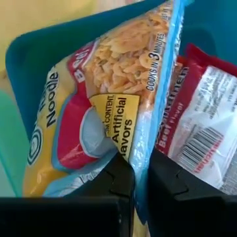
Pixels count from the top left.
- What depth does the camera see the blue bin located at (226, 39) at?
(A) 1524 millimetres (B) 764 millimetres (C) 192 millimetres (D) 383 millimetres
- C
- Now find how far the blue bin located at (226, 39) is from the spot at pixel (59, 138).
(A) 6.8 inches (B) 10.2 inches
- A
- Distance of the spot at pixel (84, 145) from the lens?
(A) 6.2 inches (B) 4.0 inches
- B
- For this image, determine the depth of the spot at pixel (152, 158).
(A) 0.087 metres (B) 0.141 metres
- A
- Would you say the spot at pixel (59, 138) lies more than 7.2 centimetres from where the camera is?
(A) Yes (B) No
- A
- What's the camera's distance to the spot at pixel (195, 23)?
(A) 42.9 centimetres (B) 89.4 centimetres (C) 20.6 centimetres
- C
